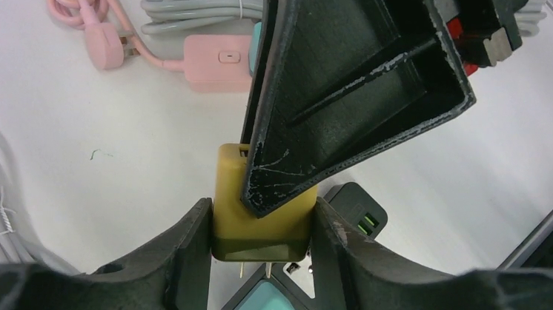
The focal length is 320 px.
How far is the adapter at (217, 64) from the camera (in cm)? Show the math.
True span: about 4.7 cm
Edge pixels: (217, 35), (217, 91)
Apparent span = 91 - 35 = 56 px
Distance from the camera = focal length * true span / apparent span = 320 * 4.7 / 56 = 26.9 cm
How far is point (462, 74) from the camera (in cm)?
8.9
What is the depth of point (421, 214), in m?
0.305
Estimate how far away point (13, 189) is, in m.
0.254
